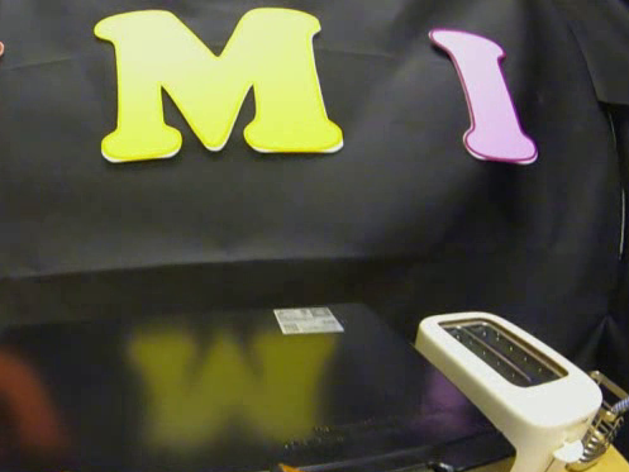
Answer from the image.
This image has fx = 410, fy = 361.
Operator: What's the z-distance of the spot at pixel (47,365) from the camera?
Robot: The camera is 19.4 centimeters from the spot at pixel (47,365).
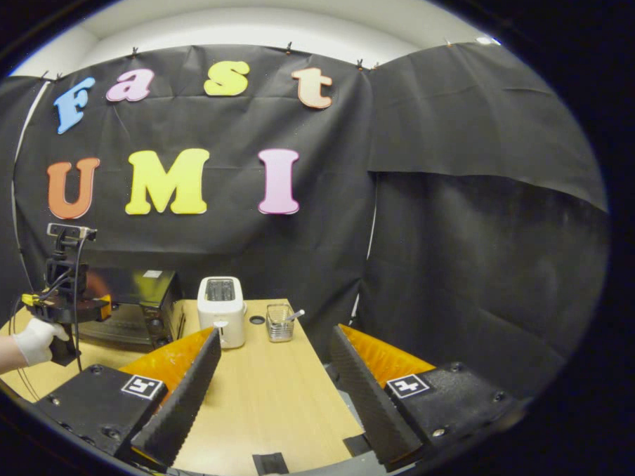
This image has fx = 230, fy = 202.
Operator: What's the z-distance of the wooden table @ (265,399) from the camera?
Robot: The camera is 37.5 centimeters from the wooden table @ (265,399).
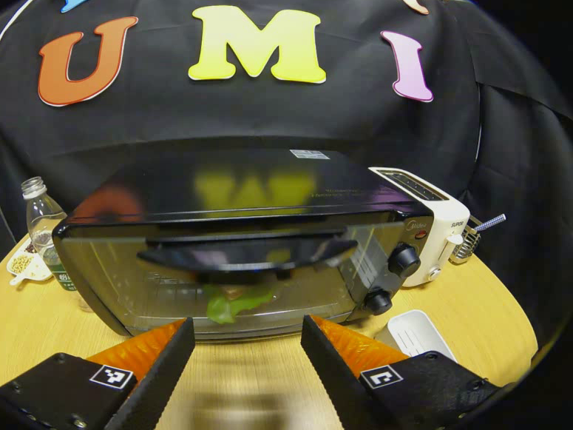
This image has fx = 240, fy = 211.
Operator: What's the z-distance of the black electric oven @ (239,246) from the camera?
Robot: The camera is 14.7 centimeters from the black electric oven @ (239,246).
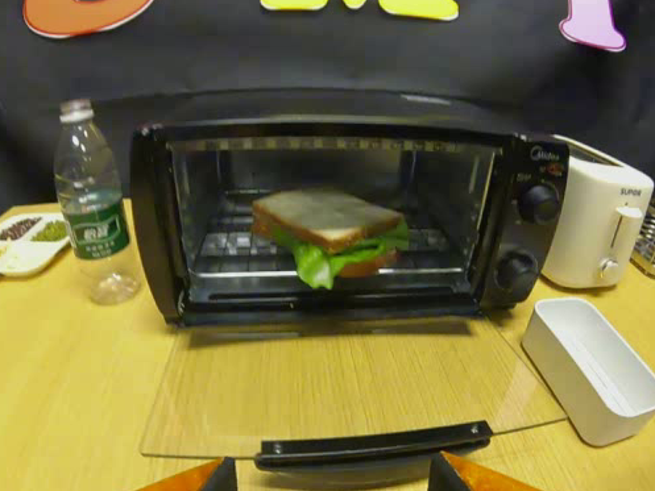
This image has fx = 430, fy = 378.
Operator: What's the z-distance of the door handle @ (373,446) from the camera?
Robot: The camera is 20.3 centimeters from the door handle @ (373,446).
